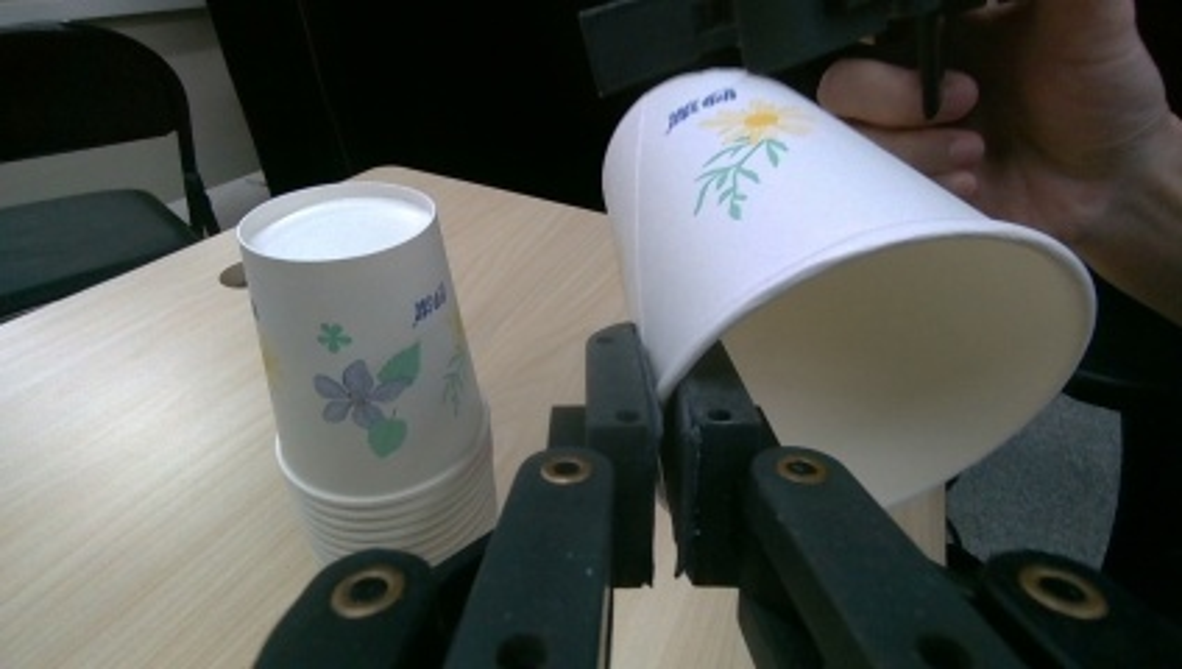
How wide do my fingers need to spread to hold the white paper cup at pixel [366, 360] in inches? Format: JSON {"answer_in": 2.2}
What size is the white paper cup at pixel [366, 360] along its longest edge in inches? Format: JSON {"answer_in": 3.9}
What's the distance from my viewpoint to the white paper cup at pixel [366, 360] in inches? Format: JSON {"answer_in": 6.5}
